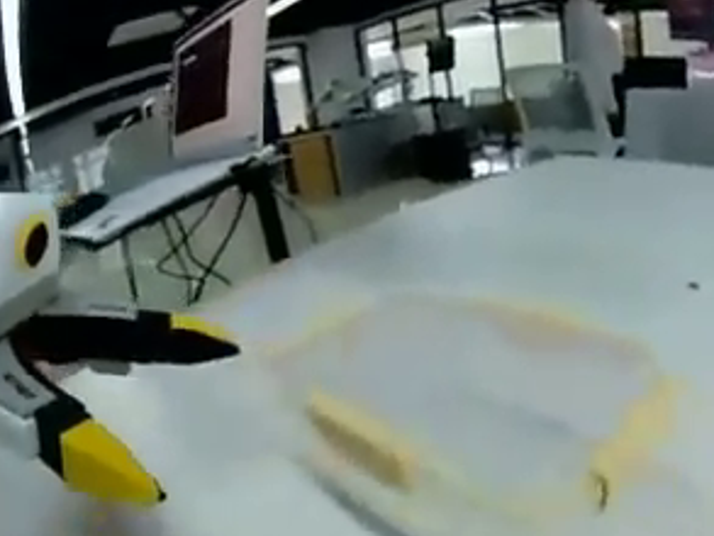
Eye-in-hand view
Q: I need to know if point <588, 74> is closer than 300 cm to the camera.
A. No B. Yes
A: B
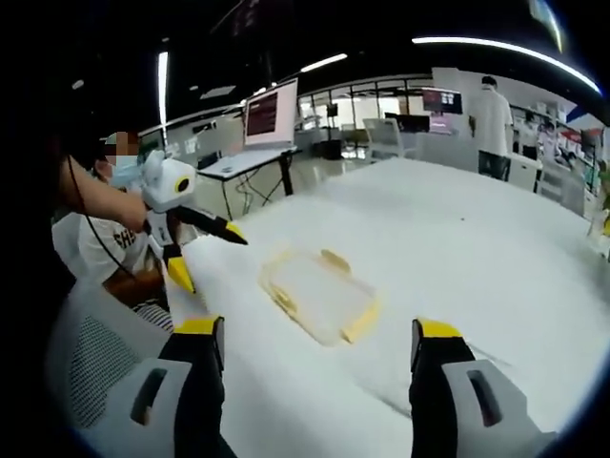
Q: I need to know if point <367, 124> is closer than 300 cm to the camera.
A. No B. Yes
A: B
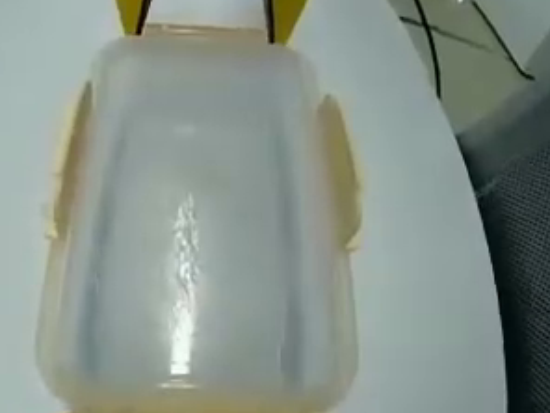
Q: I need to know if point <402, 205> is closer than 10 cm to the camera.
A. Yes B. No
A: B
